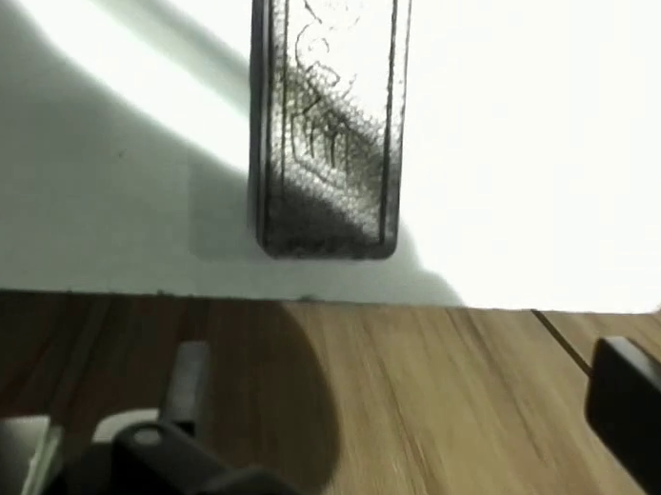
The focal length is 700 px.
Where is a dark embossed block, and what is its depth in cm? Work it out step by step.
Location: (328, 112)
Edges: (250, 101), (404, 106)
Apparent size = √((404 - 250)² + (106 - 101)²) = 154 px
Actual size ≈ 5.8 cm
Distance from the camera = focal length × actual size / apparent size = 700 × 5.8 / 154 = 26.4 cm
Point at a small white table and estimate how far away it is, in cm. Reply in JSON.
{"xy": [70, 198], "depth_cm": 27.8}
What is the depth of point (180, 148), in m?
0.275
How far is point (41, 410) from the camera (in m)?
0.488
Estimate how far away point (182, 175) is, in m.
0.277
